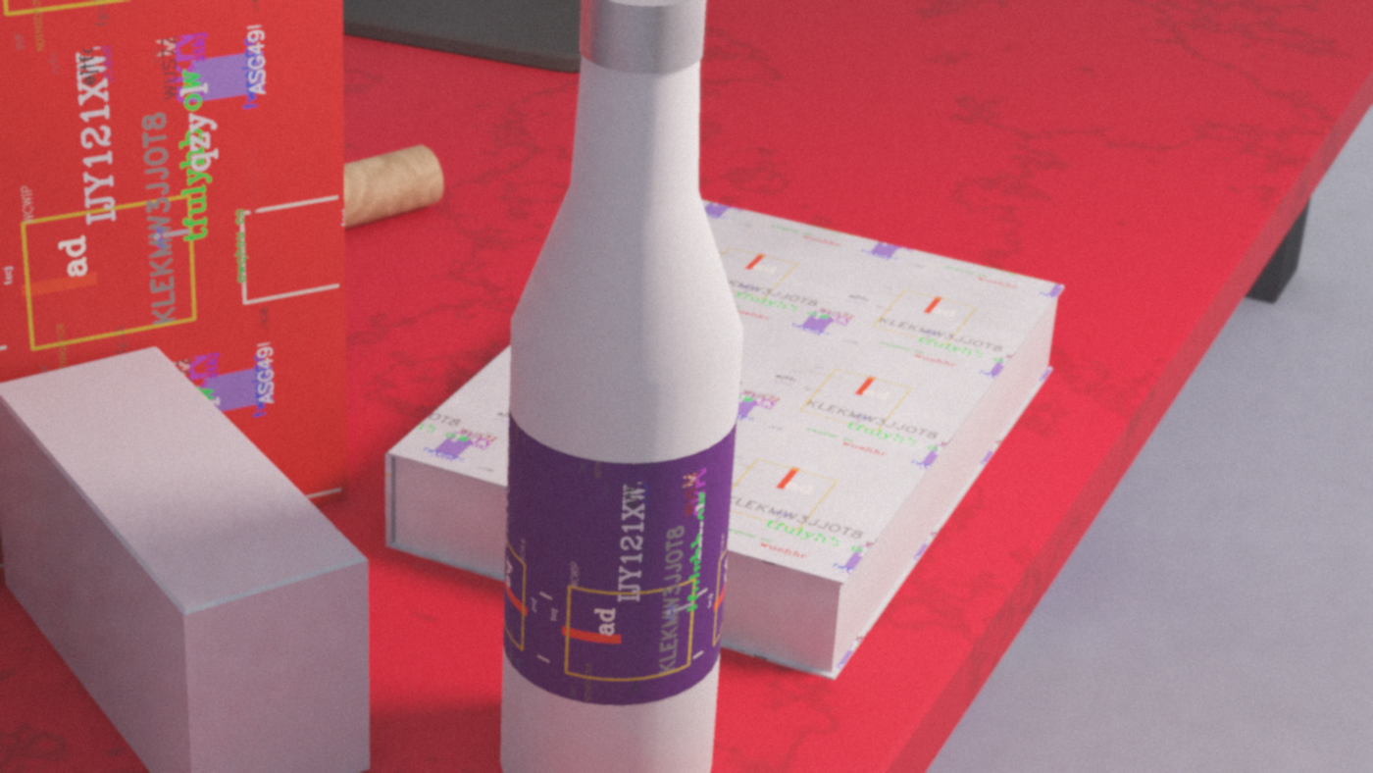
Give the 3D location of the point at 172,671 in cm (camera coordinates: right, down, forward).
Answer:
(-13.5, 7.5, 66.3)

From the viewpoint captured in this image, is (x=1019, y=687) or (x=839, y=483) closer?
(x=839, y=483)

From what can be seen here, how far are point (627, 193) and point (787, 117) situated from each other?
533mm

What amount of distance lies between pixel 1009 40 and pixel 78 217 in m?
0.619

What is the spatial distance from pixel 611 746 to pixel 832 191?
43.9 centimetres

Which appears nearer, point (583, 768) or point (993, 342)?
point (583, 768)

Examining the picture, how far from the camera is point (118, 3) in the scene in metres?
0.714

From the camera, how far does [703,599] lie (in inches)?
26.38

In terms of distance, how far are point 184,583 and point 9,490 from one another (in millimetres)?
119

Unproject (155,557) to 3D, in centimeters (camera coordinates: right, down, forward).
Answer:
(-14.0, 4.5, 66.6)

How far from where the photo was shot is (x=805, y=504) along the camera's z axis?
2.552 feet

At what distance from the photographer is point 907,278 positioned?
0.922 meters

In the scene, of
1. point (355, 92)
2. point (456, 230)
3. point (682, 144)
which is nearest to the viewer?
point (682, 144)

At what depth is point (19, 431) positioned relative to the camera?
72.7 centimetres

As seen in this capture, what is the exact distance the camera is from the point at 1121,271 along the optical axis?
101.8 cm

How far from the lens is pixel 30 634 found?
75.5 cm

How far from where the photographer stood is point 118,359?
0.760 m

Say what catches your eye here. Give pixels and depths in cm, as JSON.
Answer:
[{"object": "bottle", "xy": [622, 427], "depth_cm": 63.1}]
